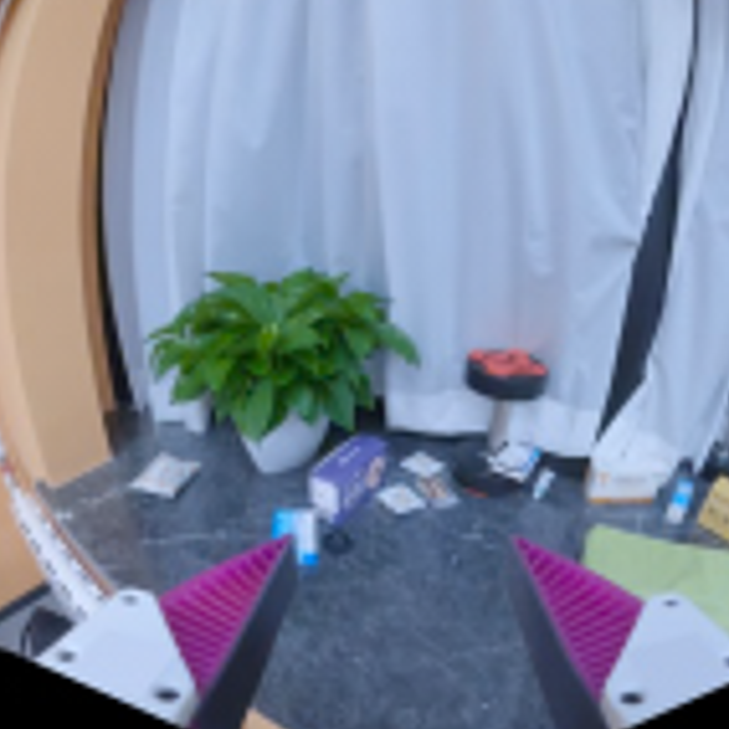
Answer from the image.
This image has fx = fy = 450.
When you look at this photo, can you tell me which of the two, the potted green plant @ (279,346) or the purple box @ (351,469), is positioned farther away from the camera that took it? the purple box
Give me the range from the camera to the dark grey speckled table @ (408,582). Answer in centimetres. 64.4 cm
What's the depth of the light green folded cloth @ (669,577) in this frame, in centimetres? 56.3 cm
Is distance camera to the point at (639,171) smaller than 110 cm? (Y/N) Y
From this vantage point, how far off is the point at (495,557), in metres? 0.693 m
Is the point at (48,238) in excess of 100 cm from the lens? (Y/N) N
